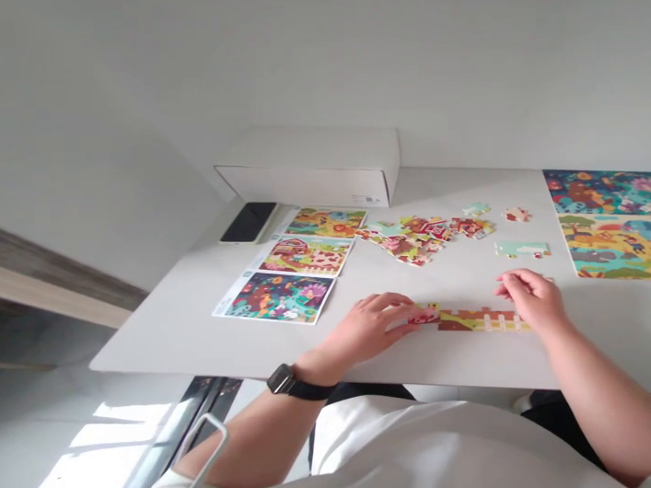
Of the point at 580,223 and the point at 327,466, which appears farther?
the point at 580,223

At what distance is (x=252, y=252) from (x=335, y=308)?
0.844ft

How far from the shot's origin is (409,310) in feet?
1.34

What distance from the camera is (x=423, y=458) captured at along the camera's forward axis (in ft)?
0.89

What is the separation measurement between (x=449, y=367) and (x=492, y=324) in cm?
11.5

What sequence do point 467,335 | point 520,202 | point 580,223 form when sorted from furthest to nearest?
1. point 520,202
2. point 580,223
3. point 467,335

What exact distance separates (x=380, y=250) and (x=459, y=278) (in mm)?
180

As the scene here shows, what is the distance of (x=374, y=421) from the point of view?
0.46 m

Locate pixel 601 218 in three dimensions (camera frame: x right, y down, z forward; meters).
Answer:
(0.600, -0.089, 0.503)

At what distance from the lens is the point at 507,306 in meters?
0.41

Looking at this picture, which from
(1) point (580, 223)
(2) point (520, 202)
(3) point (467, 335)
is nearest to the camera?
(3) point (467, 335)

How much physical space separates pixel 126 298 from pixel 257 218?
395 millimetres

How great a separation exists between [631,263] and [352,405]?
65.1 centimetres

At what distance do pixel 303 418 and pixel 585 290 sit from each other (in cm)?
51.2

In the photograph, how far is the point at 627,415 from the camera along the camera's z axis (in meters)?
0.20

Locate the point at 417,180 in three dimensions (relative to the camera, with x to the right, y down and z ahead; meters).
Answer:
(0.224, -0.214, 0.727)

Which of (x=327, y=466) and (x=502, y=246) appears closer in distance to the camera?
(x=327, y=466)

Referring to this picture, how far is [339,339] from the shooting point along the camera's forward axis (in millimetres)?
385

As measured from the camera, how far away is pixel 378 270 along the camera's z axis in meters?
0.56

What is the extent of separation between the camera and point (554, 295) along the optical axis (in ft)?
1.07

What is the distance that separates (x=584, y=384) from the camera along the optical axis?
0.25 meters

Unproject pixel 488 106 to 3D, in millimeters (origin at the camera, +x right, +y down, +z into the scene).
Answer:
(401, -467, 701)
